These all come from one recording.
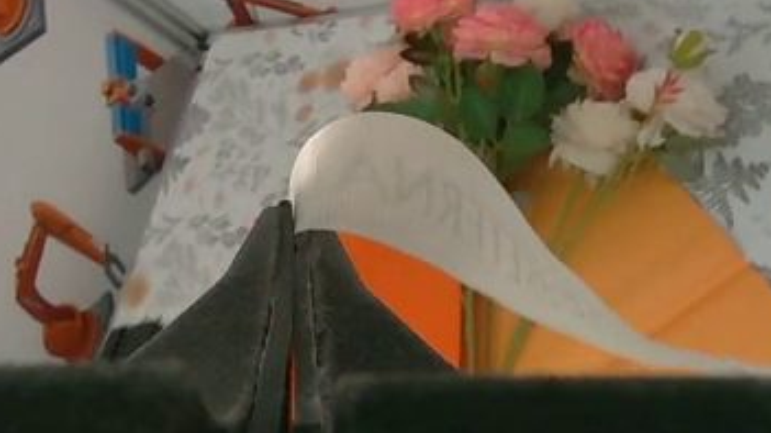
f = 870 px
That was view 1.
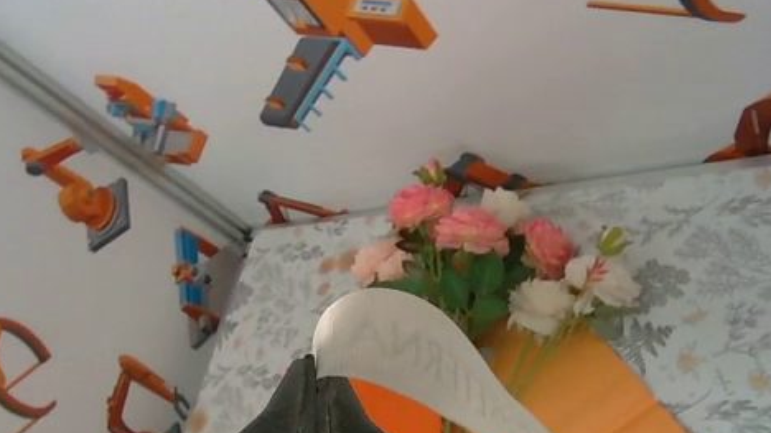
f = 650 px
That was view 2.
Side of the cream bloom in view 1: right.
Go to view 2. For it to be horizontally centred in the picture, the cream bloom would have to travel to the left.
